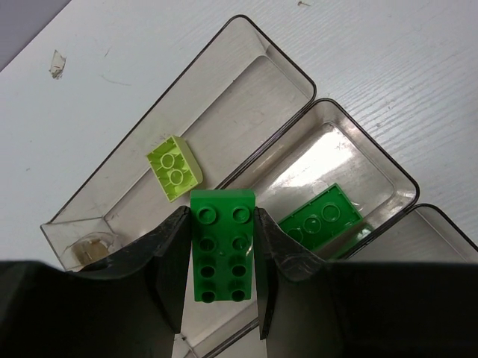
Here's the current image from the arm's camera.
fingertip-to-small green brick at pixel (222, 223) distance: 0.7 cm
